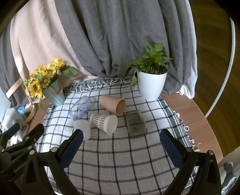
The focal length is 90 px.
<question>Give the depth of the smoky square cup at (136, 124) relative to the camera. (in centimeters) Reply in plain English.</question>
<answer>Measured from the camera, the smoky square cup at (136, 124) is 35.7 centimeters away.</answer>
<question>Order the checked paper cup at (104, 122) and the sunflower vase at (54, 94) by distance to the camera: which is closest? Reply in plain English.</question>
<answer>Weighing the checked paper cup at (104, 122) against the sunflower vase at (54, 94) for camera distance, the nearer is the checked paper cup.</answer>
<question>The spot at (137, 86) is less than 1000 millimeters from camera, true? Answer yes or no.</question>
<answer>yes</answer>
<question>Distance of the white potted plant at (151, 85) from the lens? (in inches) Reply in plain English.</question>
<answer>In this image, the depth of the white potted plant at (151, 85) is roughly 14.7 inches.</answer>
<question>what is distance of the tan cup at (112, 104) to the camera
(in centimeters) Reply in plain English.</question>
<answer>The camera sees the tan cup at (112, 104) at a depth of 36.4 centimeters.</answer>
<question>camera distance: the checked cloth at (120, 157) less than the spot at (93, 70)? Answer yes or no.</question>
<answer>yes</answer>
